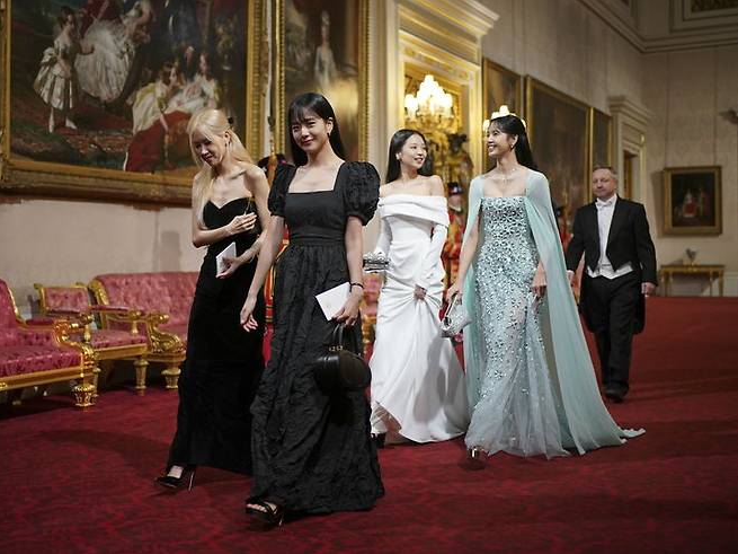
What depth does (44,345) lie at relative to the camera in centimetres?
686

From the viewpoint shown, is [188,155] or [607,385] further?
[188,155]

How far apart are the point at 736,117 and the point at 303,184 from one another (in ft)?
75.8

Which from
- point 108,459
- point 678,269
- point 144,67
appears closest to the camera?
point 108,459

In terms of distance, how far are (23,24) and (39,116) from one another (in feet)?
2.35

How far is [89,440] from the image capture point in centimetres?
554

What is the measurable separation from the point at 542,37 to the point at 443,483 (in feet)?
51.3

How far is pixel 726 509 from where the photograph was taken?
390 centimetres

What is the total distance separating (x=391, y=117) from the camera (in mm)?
12078

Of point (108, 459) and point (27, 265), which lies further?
point (27, 265)

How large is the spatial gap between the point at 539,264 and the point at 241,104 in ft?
17.5

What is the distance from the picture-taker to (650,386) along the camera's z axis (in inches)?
310

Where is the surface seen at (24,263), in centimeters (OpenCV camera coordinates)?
(-280, -11, 742)

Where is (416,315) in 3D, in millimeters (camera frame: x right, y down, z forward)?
(291, 236, 5621)

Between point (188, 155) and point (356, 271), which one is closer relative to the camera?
point (356, 271)

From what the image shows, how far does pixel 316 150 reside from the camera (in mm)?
3863

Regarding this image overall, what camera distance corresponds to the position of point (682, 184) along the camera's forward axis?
81.2 feet

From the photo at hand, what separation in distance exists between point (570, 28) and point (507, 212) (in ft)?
53.6

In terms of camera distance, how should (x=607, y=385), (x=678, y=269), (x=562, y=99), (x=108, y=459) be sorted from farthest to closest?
(x=678, y=269) → (x=562, y=99) → (x=607, y=385) → (x=108, y=459)

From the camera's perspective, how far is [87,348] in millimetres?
6905

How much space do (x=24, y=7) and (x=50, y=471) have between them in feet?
13.3

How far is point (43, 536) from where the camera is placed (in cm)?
358

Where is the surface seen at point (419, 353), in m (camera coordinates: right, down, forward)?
(0.31, 0.47, 5.59)
